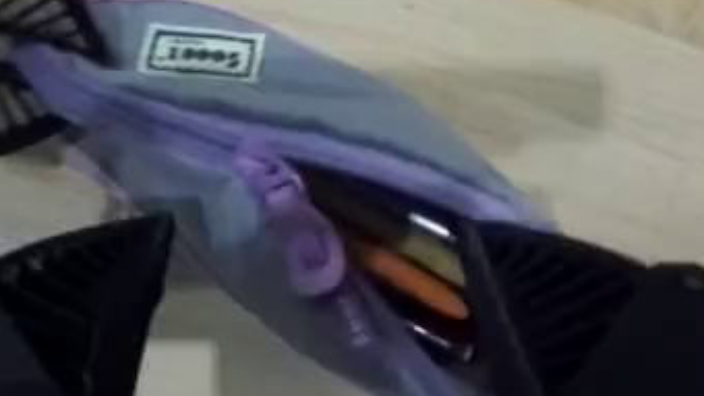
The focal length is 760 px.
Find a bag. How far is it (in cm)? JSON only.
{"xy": [249, 135], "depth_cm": 21.1}
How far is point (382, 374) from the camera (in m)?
0.227
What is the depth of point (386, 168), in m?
0.210
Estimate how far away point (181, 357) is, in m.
0.311
